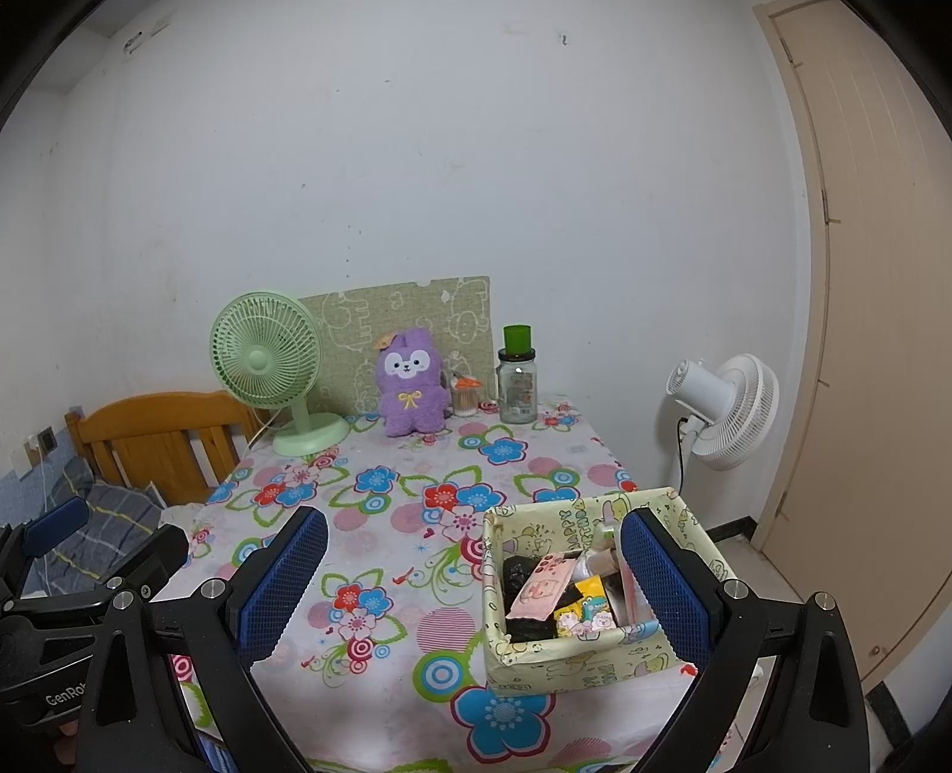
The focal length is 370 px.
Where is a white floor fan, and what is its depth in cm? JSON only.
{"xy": [723, 410], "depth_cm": 69.4}
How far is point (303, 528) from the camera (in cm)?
9.2
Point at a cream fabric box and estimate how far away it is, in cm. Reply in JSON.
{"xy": [523, 657], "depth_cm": 19.1}
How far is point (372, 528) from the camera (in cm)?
46.1
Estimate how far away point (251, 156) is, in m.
0.576
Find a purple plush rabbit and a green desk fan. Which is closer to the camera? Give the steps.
Purple plush rabbit: pixel (413, 380), depth ≈ 70.2 cm
Green desk fan: pixel (271, 368), depth ≈ 55.4 cm
Depths: 55.4 < 70.2
Closer to the camera: green desk fan
